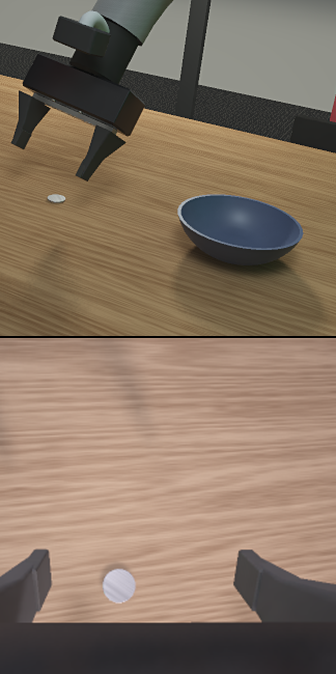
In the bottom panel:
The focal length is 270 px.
How far from the camera would you say the coin at (x=118, y=586) is, in mm? Just the number.
146
Could you check which is nearer to the camera, the spot at (x=176, y=551) or the spot at (x=218, y=368)?
spot at (x=176, y=551)
How far do you reckon the spot at (x=11, y=344) is from the spot at (x=176, y=551), in mm? Just the number.
167
Could you estimate how far the spot at (x=93, y=446) is from the camera, in mm? Just the number.
163
How far away does the spot at (x=141, y=605) sit from the point where this was shot, in mm? Just the number.
149
Identify the one closer to the camera: the spot at (x=11, y=344) or the spot at (x=286, y=447).
spot at (x=11, y=344)
Say how far the spot at (x=157, y=495) is from the coin at (x=118, y=586). Give it in mm. Just the number.
60
Let me know the depth of the spot at (x=157, y=495). Give it in mm. Just the number.
168
